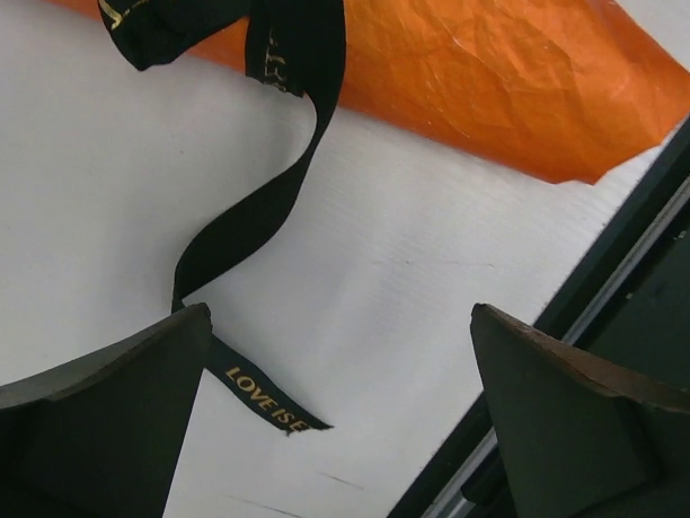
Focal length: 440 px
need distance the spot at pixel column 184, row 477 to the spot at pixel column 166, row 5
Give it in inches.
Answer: 9.8 inches
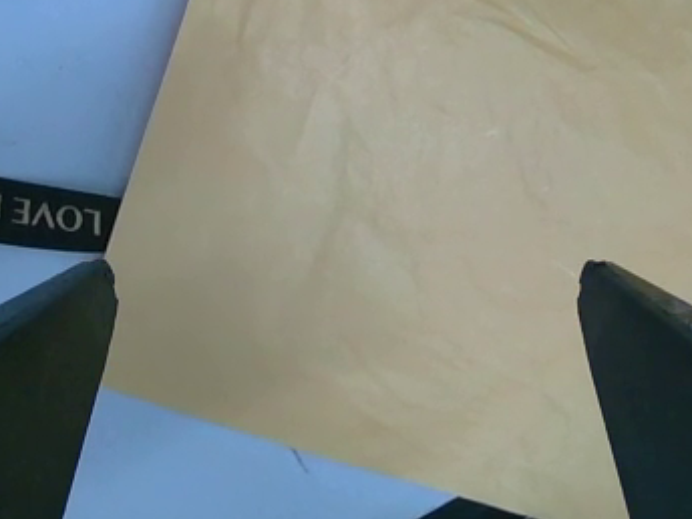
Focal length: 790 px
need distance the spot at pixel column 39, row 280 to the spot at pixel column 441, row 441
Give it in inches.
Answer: 6.8 inches
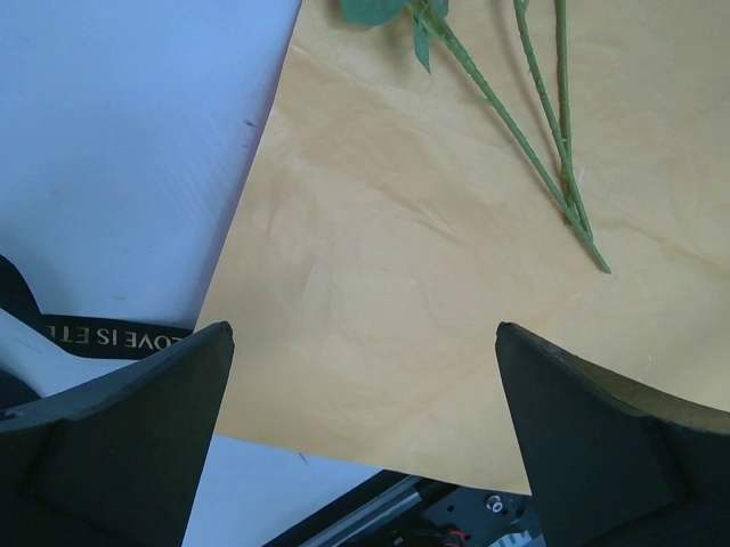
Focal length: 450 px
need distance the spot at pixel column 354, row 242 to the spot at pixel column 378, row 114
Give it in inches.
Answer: 3.2 inches
